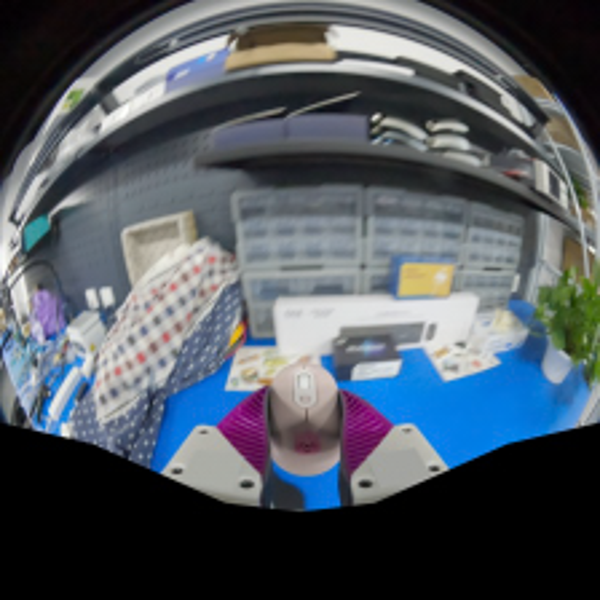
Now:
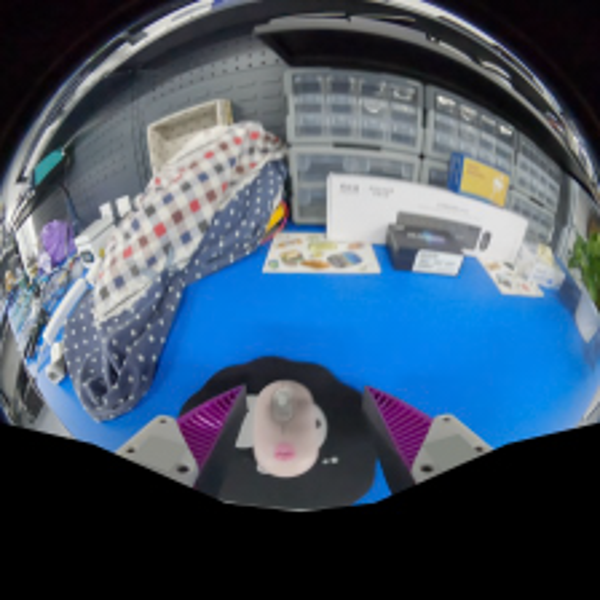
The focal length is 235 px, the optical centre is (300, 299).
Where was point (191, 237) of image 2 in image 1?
[166, 362]
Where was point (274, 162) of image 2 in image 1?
[230, 286]
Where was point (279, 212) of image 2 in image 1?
[239, 331]
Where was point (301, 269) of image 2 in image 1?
[257, 386]
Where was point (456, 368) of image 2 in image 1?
hidden
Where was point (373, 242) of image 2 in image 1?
[321, 353]
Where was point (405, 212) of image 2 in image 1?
[347, 327]
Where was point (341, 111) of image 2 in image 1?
[285, 233]
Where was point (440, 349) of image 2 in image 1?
hidden
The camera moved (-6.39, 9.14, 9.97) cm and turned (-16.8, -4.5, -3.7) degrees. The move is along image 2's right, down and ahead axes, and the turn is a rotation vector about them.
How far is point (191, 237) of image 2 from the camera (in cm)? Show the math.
Match in image 1: (166, 362)
Lens distortion: too large to triangulate
Estimated depth ≈ 36.1 cm
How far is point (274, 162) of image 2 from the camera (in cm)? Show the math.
Match in image 1: (230, 286)
Lens distortion: too large to triangulate
Estimated depth ≈ 44.3 cm
